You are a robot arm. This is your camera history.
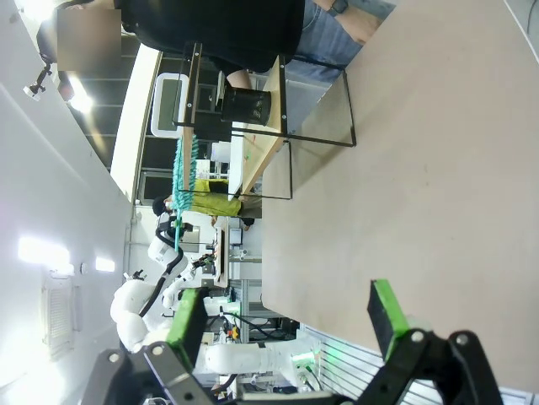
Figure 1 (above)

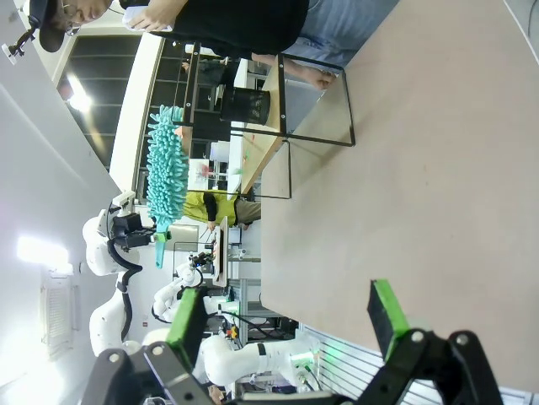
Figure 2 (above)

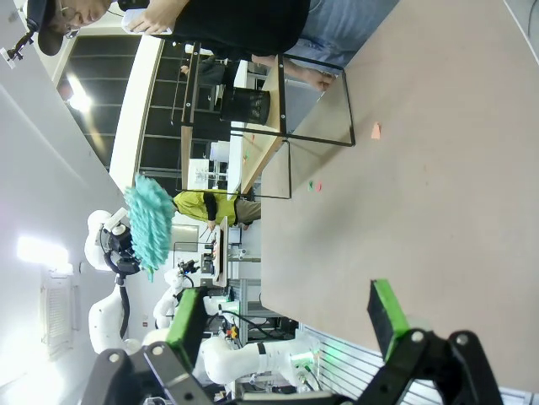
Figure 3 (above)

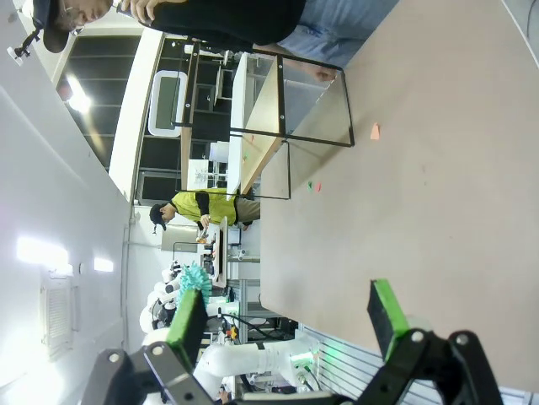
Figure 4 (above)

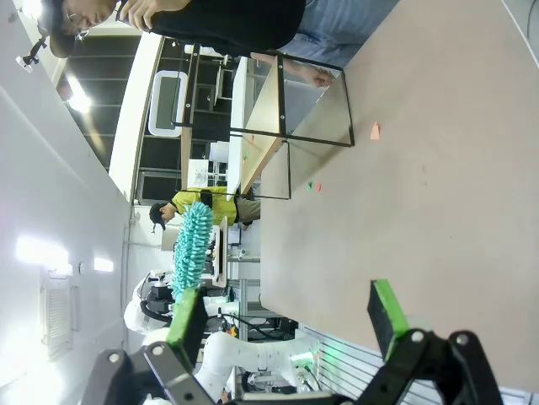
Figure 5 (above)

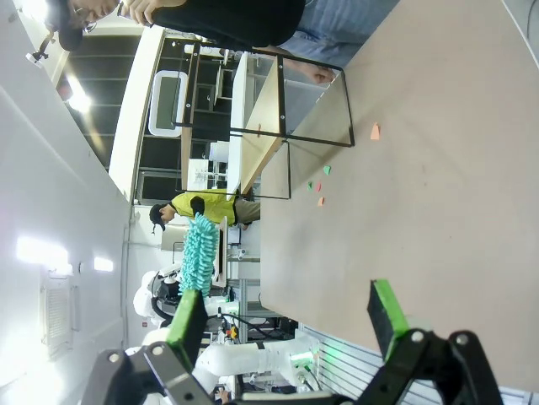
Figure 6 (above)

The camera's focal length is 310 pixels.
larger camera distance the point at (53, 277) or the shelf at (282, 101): the point at (53, 277)
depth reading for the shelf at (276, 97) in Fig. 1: 0.6 metres
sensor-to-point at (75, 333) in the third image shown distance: 2.8 metres
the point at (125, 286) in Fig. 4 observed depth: 4.9 metres
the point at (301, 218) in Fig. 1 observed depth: 0.9 metres
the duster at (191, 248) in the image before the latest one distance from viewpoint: 0.8 metres
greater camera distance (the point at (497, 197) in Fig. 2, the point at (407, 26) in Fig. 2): the point at (407, 26) in Fig. 2
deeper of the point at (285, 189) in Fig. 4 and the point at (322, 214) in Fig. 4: the point at (285, 189) in Fig. 4
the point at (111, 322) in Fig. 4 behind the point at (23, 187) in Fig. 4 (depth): 2.2 metres
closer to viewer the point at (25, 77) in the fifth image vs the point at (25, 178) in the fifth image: the point at (25, 77) in the fifth image
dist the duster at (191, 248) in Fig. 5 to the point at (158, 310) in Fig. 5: 0.3 metres
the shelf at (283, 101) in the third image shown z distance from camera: 0.6 metres
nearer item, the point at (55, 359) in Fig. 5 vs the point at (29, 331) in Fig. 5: the point at (29, 331) in Fig. 5
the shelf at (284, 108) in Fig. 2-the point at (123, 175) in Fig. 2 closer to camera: the shelf at (284, 108) in Fig. 2
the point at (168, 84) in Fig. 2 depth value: 5.1 metres
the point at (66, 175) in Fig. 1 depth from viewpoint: 2.8 metres
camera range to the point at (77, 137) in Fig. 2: 3.0 metres
